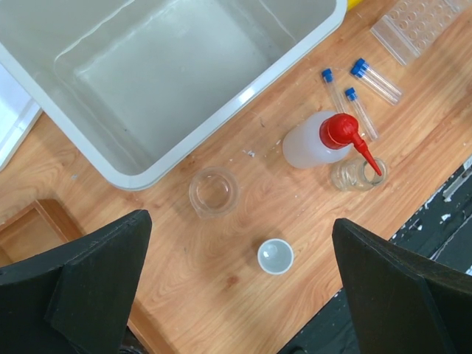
breadth of the tiny white cup located at (276, 254) = 5 cm
est. distance the bottle located at (319, 140) to the red nozzle located at (338, 132) = 3 cm
